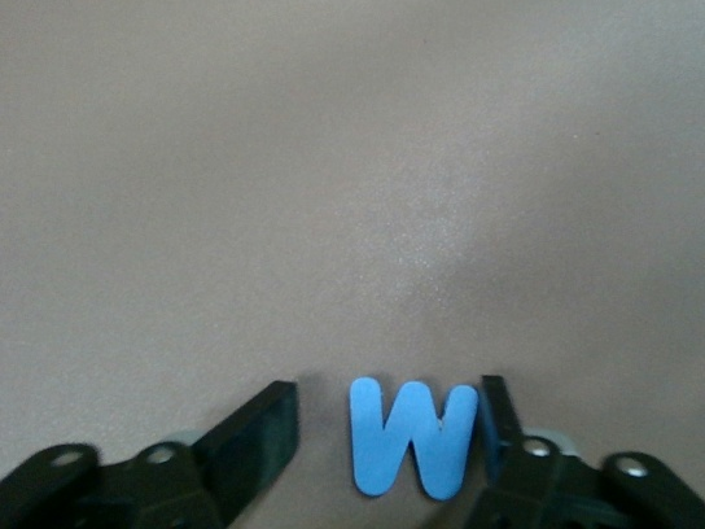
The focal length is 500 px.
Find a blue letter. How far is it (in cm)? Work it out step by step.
Position in the image: (438, 441)
Opposite edges: (353, 435), (468, 444)
Apparent span = sqrt((468 - 353)^2 + (444 - 435)^2) = 115 px
Real span ≈ 3.3 cm
Distance = focal length * real span / apparent span = 500 * 3.3 / 115 = 14.3 cm
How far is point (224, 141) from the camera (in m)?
0.17
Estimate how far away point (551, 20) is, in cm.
20.7
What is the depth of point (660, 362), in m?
0.17
